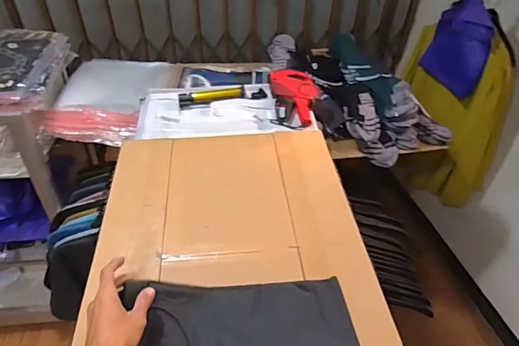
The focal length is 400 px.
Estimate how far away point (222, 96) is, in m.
1.133
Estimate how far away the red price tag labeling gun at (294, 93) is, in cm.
111.9
